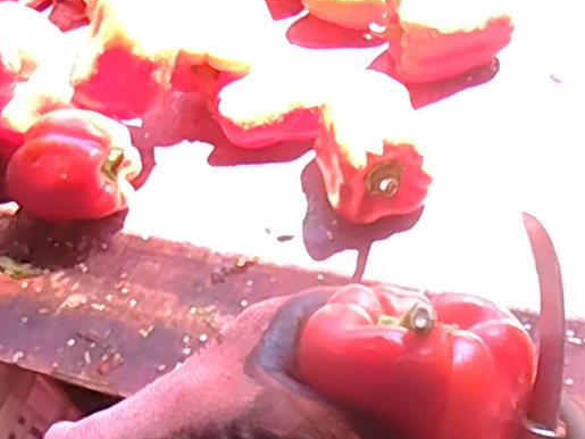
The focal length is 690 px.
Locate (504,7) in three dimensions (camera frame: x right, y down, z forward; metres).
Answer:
(0.202, -0.201, 0.637)

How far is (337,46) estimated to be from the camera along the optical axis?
761 millimetres

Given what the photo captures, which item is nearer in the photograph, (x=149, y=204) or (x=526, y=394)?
(x=526, y=394)

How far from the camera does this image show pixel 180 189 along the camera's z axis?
646 mm

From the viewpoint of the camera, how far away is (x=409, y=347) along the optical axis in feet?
0.835

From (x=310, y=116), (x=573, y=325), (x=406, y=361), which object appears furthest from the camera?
(x=310, y=116)

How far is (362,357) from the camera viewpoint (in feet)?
0.841

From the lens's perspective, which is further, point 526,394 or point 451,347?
point 526,394

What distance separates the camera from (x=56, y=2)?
2.839 ft

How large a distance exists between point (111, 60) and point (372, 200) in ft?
0.814

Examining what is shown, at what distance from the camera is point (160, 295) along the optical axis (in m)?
0.572

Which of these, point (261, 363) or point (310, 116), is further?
point (310, 116)

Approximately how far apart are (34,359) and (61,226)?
0.131 meters

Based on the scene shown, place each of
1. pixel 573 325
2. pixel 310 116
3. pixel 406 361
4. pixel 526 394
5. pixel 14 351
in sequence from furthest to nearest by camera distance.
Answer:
1. pixel 310 116
2. pixel 14 351
3. pixel 573 325
4. pixel 526 394
5. pixel 406 361

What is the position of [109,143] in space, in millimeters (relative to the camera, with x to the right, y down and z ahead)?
(-153, -64, 592)

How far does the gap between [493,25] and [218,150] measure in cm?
29.0

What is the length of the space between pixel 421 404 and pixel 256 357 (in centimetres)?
7.9

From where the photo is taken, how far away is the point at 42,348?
0.558 m

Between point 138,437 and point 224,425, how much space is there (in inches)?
1.53

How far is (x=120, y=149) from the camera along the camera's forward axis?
0.605 metres

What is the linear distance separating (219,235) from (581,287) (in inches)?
16.29

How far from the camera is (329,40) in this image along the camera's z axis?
763mm

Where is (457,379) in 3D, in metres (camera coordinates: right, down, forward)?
(0.059, 0.057, 0.248)
